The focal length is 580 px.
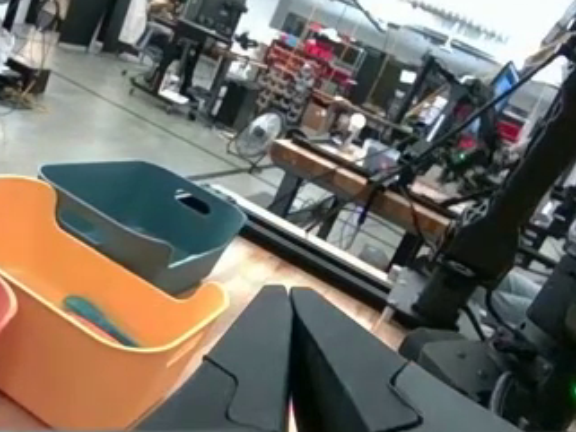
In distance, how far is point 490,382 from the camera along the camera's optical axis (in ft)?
1.250

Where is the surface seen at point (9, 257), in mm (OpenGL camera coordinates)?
(-223, -33, -448)

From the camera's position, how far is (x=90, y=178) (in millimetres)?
558

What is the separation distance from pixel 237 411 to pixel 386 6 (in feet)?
17.101

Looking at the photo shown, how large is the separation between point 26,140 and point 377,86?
8.818 feet

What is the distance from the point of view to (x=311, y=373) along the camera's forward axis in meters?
0.084

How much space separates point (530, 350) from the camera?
1.253 ft

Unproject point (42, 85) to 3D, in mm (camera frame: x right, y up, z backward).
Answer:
(-1834, 976, -4190)

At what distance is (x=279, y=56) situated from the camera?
4810mm

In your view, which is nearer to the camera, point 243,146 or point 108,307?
point 108,307

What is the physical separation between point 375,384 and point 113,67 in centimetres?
596.0

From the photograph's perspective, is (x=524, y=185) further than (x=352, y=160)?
No

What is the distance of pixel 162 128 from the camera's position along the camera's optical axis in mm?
5030

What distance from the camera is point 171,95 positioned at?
502.7 centimetres

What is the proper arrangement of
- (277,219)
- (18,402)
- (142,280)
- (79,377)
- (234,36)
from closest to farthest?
1. (79,377)
2. (18,402)
3. (142,280)
4. (277,219)
5. (234,36)

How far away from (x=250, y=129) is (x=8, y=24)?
2.016 meters

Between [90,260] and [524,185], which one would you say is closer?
[90,260]

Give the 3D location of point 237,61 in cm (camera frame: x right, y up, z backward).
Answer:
(-43.3, 129.6, -487.1)

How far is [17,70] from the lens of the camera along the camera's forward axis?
12.614 ft

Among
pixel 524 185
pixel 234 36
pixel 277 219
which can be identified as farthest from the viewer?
pixel 234 36

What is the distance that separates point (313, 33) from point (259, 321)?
495.7 cm

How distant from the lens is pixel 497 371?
1.295ft

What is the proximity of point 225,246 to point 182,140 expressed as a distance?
177.93 inches
